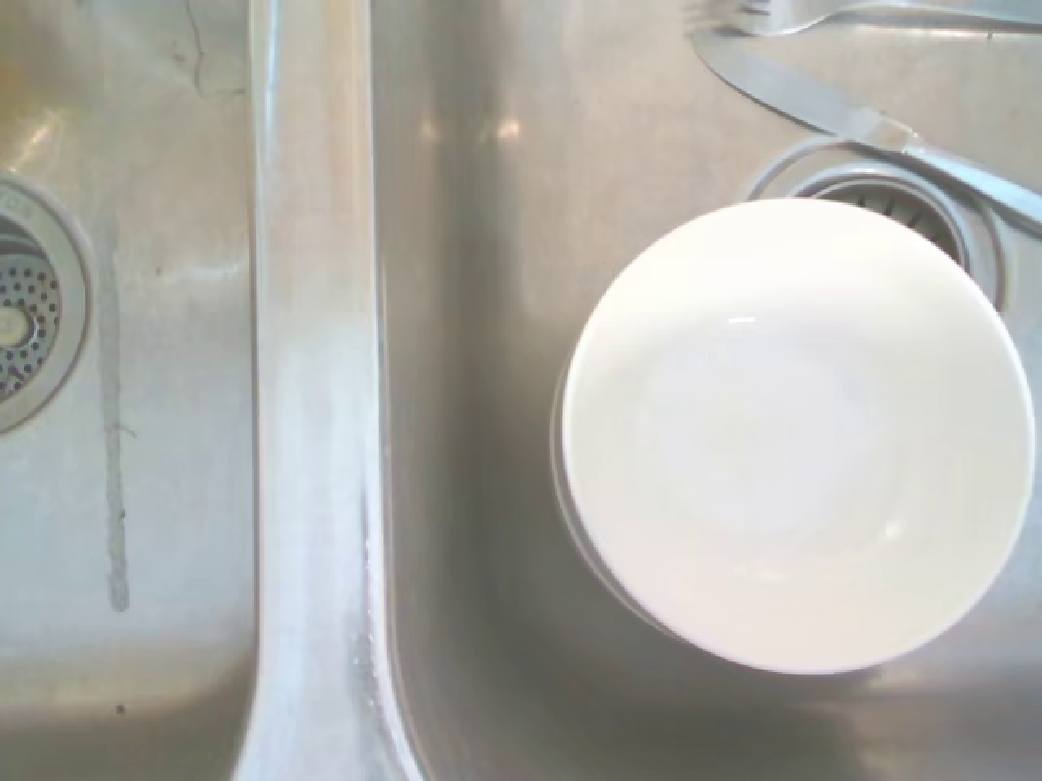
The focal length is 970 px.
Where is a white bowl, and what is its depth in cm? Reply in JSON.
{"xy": [796, 431], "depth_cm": 34.2}
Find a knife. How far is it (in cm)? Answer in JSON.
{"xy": [845, 113], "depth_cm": 44.7}
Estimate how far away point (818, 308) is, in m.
0.334
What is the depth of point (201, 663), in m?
0.436
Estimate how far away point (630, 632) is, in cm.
43.9
